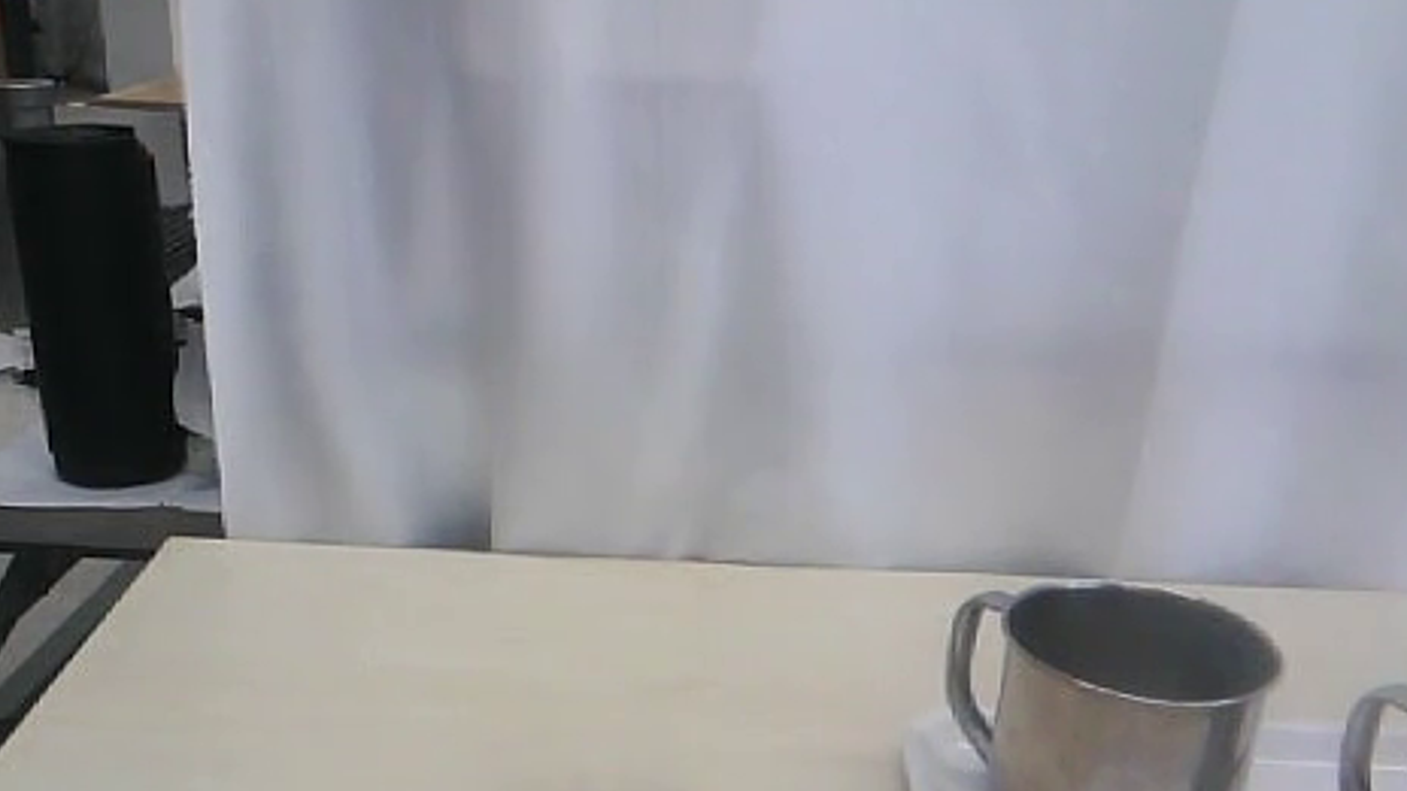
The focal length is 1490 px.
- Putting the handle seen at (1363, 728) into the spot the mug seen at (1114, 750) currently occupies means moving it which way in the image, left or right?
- Left.
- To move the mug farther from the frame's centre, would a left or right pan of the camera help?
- Left.
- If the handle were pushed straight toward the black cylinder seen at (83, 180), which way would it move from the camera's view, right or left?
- Left.
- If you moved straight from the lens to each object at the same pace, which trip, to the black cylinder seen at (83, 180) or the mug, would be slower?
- The black cylinder.
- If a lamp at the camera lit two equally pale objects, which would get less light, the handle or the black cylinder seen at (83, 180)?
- The black cylinder.
